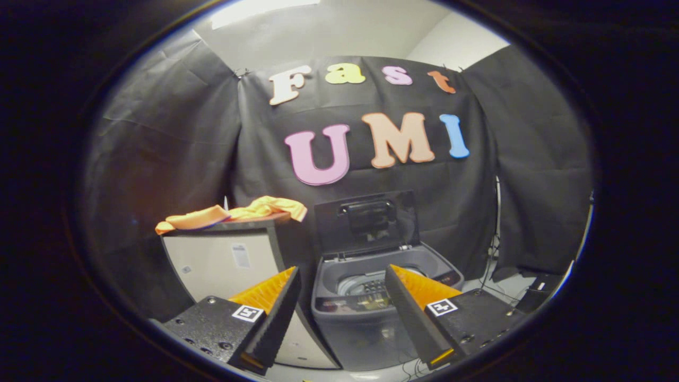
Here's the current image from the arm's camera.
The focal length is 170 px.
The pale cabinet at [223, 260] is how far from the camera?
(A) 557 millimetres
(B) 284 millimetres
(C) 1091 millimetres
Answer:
(B) 284 millimetres
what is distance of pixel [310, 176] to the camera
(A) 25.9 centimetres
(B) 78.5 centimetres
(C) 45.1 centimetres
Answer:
(B) 78.5 centimetres
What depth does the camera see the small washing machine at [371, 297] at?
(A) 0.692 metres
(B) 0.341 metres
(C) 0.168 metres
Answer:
(B) 0.341 metres
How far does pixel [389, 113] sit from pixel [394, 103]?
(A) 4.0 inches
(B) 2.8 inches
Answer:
(A) 4.0 inches
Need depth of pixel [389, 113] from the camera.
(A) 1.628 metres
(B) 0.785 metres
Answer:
(B) 0.785 metres
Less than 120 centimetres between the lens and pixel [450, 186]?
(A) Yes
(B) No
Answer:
(A) Yes
